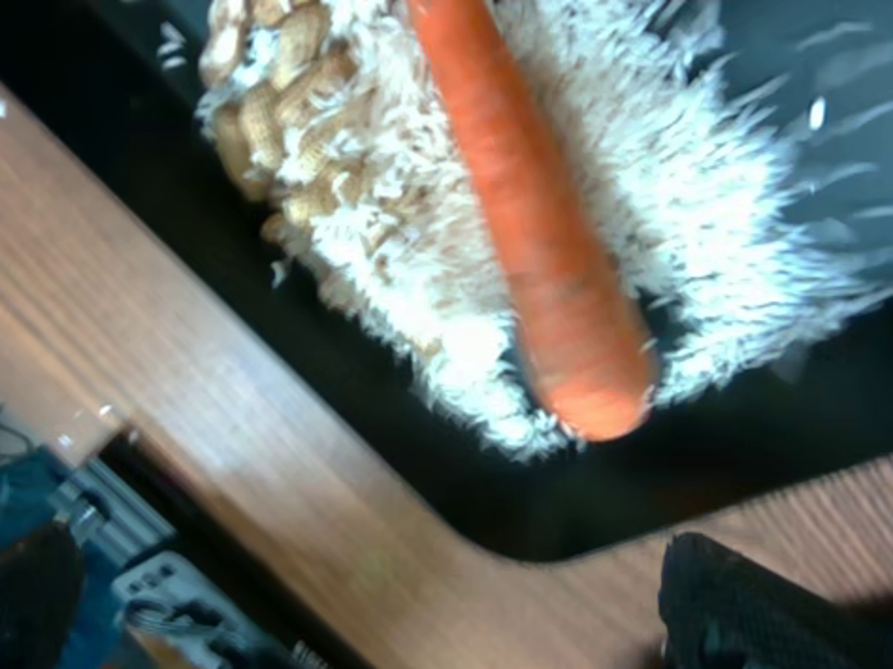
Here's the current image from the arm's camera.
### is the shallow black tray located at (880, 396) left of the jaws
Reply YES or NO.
NO.

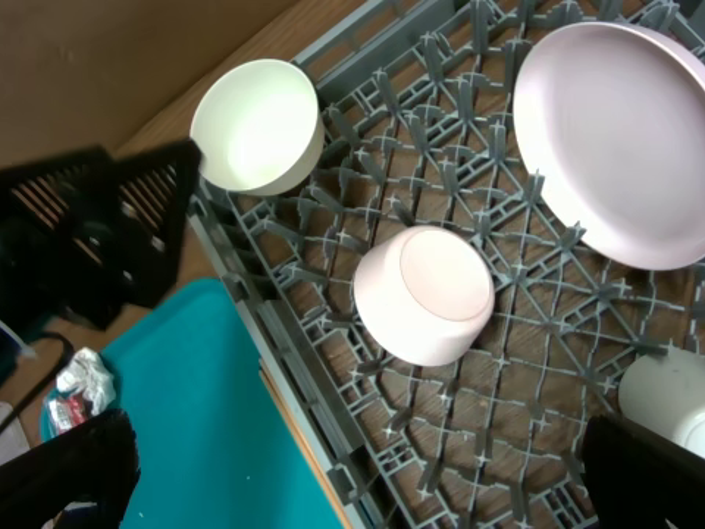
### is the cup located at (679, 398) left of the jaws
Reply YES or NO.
NO.

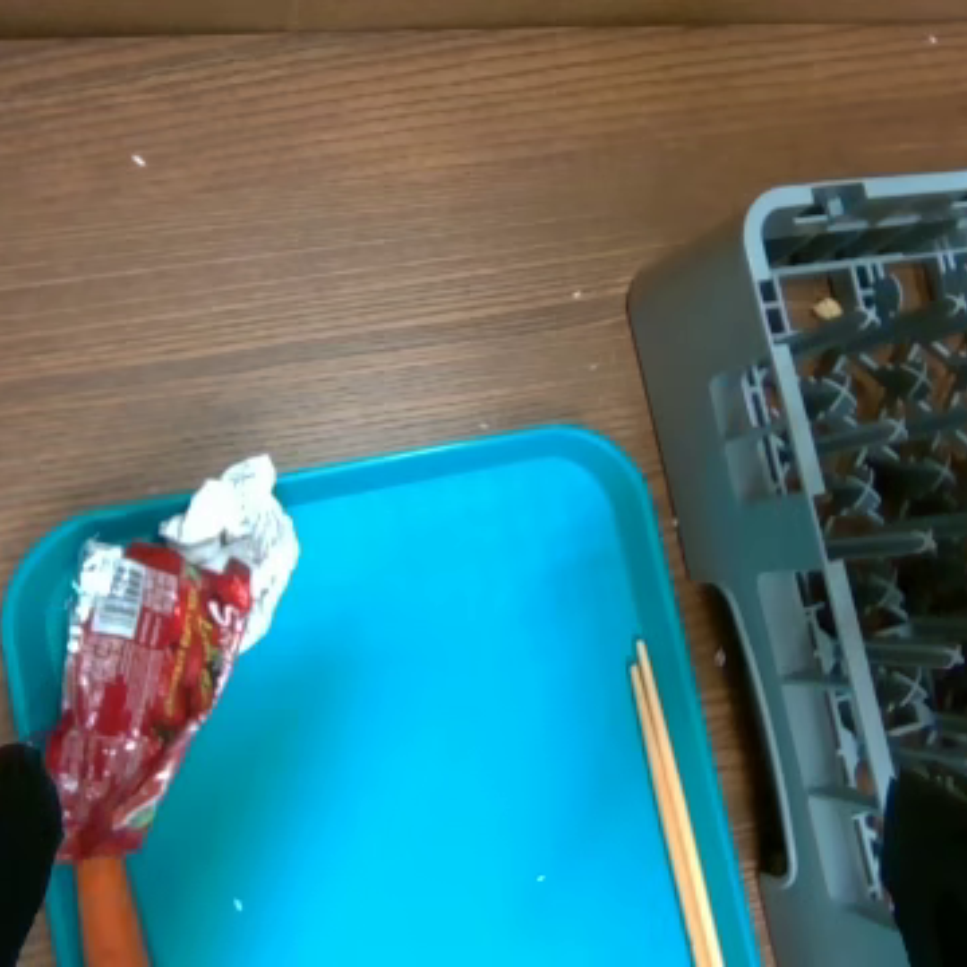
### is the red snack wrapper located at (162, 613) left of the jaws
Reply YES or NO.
YES.

